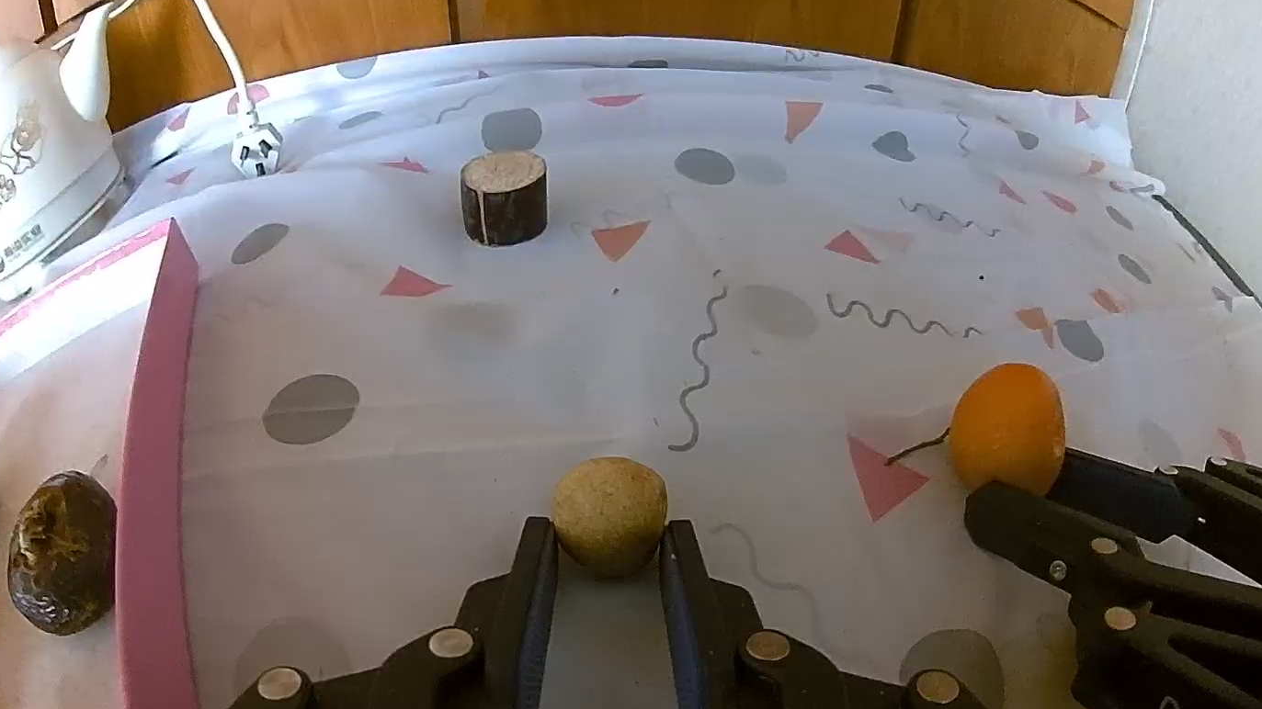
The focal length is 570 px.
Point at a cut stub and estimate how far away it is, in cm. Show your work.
Pixel: (505, 188)
Opposite edges: (461, 198), (547, 198)
Size in the image = 547 - 461 = 86 px
Physical size ≈ 3.3 cm
Depth = focal length × physical size / size in the image = 570 × 3.3 / 86 = 21.9 cm
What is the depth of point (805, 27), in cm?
38.8
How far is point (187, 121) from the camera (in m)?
0.31
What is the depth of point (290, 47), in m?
0.33
